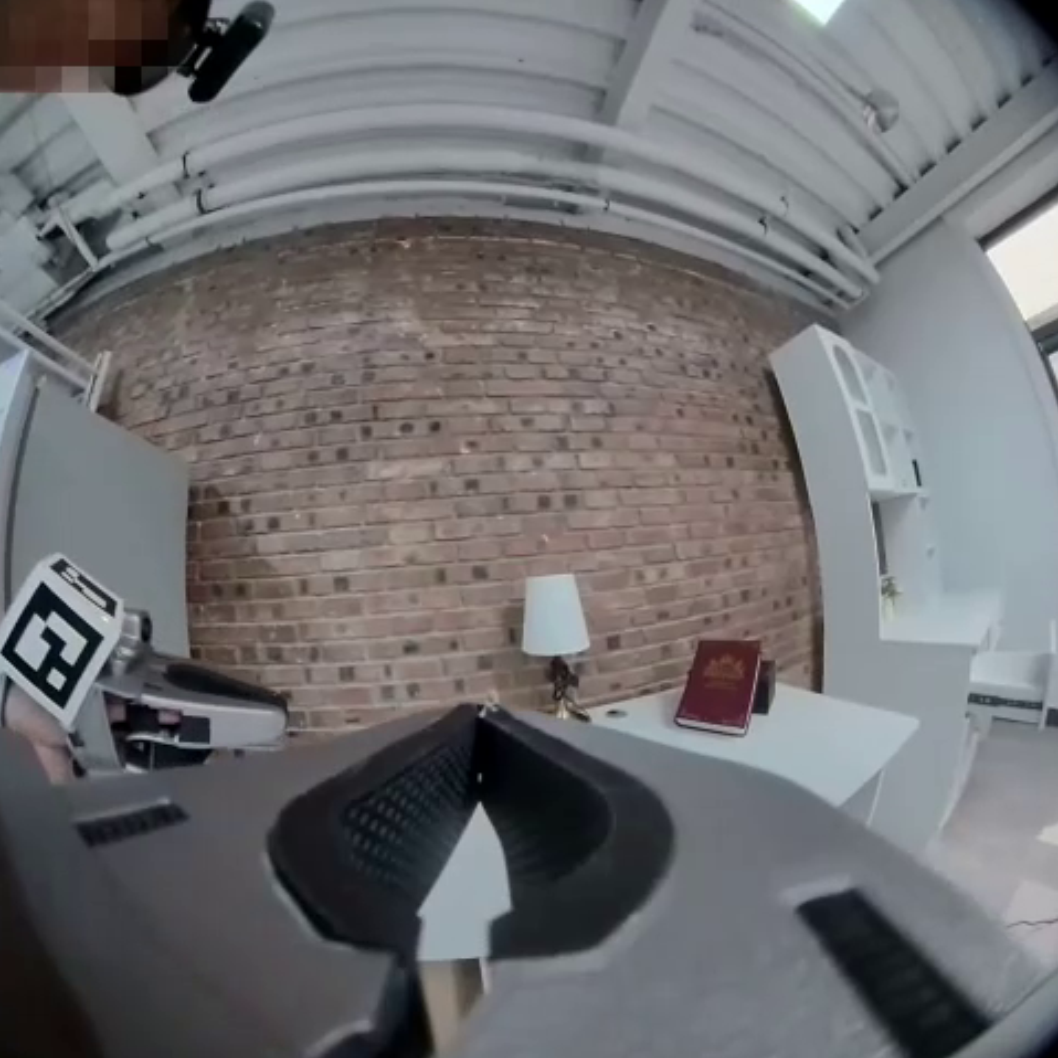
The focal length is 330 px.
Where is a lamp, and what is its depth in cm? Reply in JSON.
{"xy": [555, 628], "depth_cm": 70.8}
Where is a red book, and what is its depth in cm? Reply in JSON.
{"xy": [718, 699], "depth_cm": 59.5}
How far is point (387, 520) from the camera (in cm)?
86.1
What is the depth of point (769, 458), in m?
1.045
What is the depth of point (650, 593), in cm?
92.0
